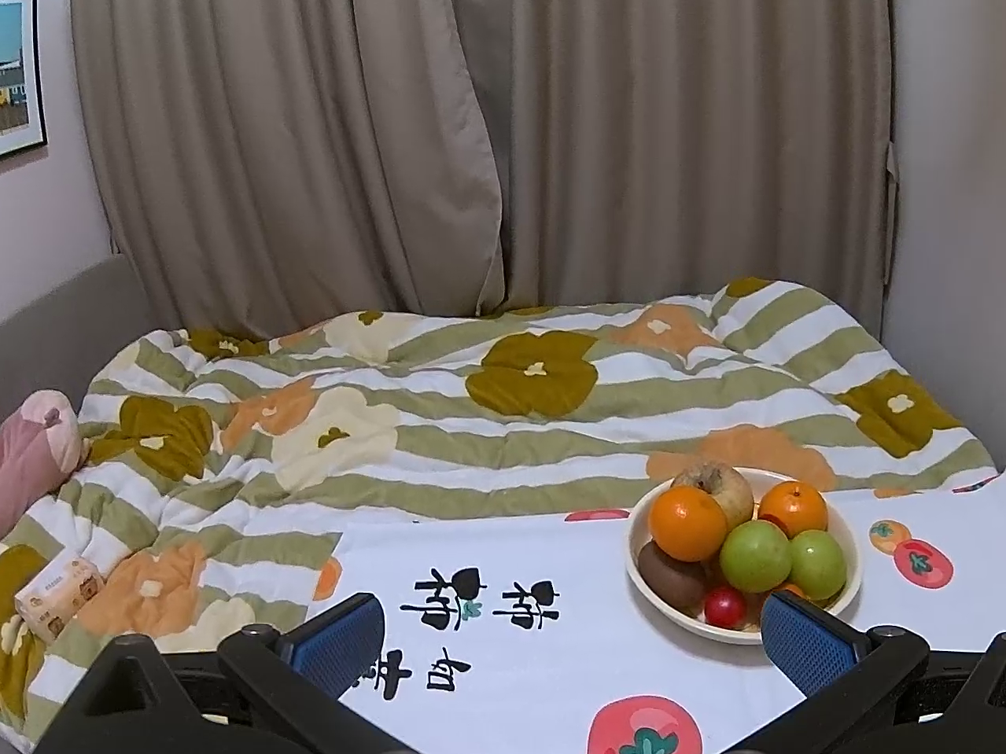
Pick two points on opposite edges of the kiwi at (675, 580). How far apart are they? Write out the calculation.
Physical span: about 5.8 cm
Edge pixels: (637, 561), (705, 595)
Span in the image = sqrt((705 - 637)^2 + (595 - 561)^2) = 76 px
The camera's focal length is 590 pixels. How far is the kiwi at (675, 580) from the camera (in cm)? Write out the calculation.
Distance = focal length * physical span / span in the image = 590 * 5.8 / 76 = 45.0 cm
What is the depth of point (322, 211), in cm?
126.9
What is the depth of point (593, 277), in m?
1.454
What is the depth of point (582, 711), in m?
0.381
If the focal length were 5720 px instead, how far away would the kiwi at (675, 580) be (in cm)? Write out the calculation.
Distance = focal length * physical span / span in the image = 5720 * 5.8 / 76 = 436.5 cm
